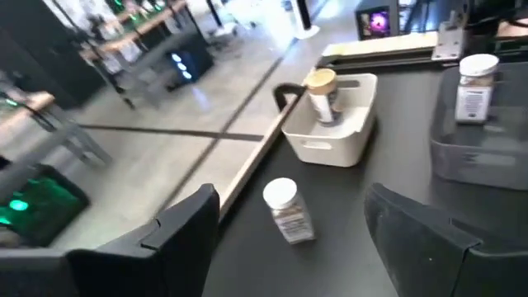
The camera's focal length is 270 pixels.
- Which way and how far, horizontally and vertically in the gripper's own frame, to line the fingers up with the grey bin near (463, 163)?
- right: 293 millimetres; down: 102 millimetres
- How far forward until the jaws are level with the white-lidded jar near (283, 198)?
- about 258 millimetres
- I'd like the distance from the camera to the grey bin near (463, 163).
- about 409 millimetres
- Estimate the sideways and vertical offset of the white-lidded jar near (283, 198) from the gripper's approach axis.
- right: 14 millimetres; down: 149 millimetres
